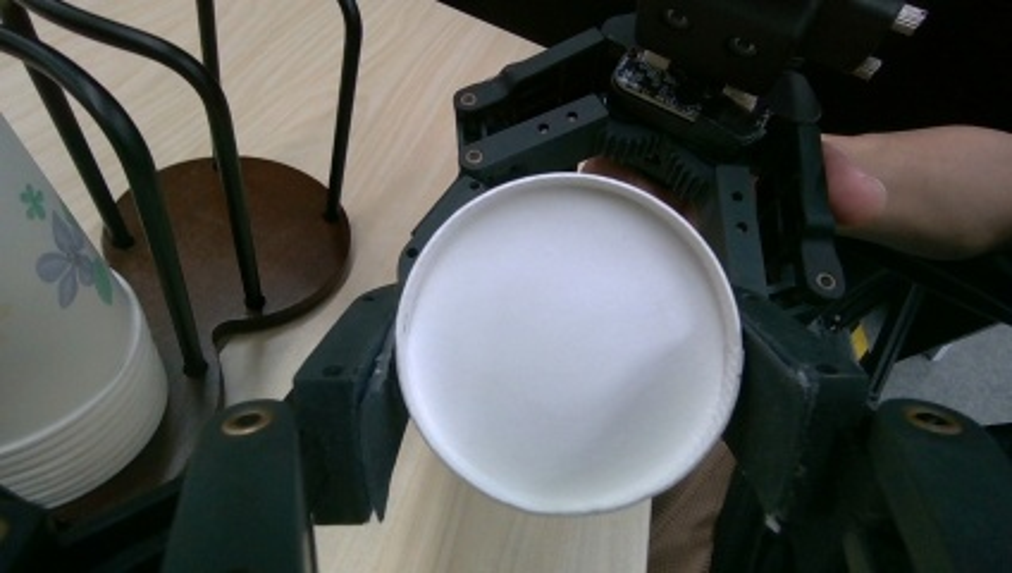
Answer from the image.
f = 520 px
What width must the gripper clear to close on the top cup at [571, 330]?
approximately 2.1 inches
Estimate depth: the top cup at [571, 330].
approximately 3.3 inches
